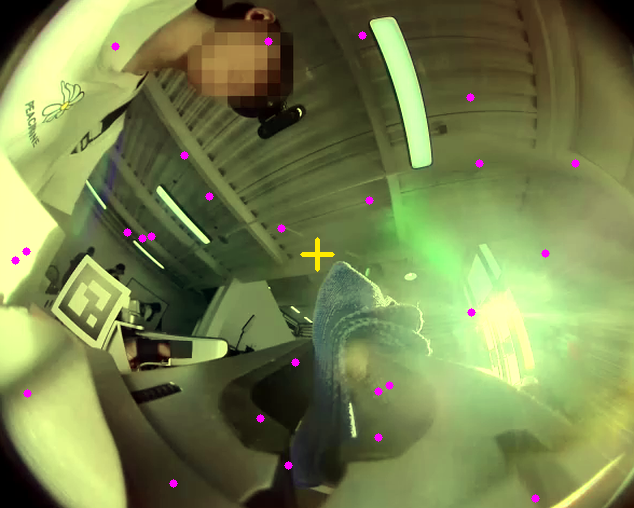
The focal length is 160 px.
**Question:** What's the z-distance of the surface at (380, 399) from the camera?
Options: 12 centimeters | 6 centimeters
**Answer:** 6 centimeters

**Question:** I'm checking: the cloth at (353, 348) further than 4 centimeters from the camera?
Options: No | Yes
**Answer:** Yes

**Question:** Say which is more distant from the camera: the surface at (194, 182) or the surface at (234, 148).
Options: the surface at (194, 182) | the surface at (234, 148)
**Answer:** the surface at (194, 182)

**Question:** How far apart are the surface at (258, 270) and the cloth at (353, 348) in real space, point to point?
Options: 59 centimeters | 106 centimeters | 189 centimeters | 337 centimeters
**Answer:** 337 centimeters

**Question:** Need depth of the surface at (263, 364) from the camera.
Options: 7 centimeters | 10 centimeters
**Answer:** 7 centimeters

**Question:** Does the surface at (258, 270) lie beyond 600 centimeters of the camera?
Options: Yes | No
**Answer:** No

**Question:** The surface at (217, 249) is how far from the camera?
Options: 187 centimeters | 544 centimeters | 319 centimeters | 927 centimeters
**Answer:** 319 centimeters

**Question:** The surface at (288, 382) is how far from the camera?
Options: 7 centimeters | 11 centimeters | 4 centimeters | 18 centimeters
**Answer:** 7 centimeters

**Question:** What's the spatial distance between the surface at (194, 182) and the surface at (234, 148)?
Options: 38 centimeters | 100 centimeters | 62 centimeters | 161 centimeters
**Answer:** 100 centimeters

